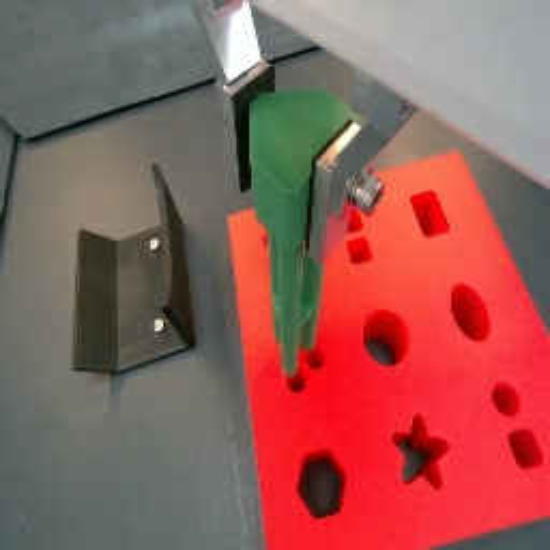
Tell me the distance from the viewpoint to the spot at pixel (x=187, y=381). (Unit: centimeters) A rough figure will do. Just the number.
32
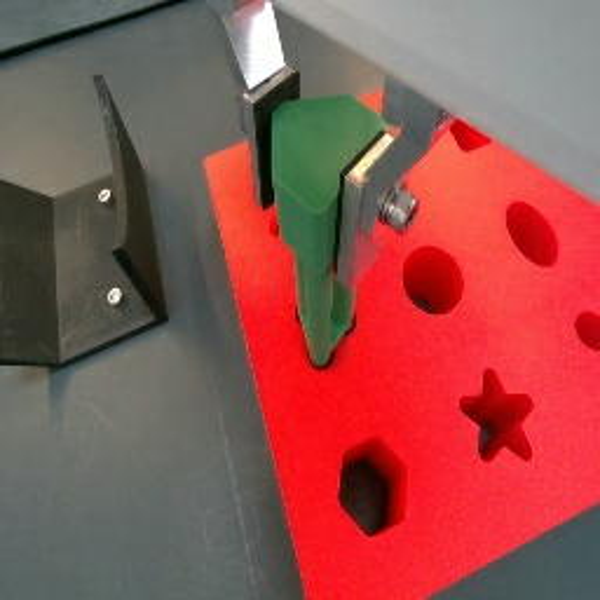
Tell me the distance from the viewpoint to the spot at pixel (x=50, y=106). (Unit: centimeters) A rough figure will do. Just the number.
35
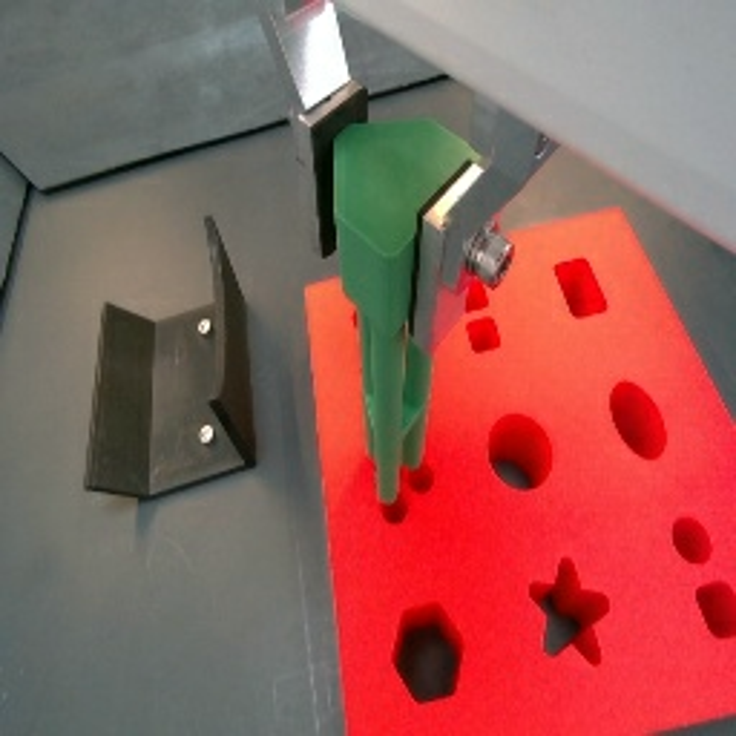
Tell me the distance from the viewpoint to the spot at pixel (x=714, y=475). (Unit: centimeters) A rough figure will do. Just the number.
23
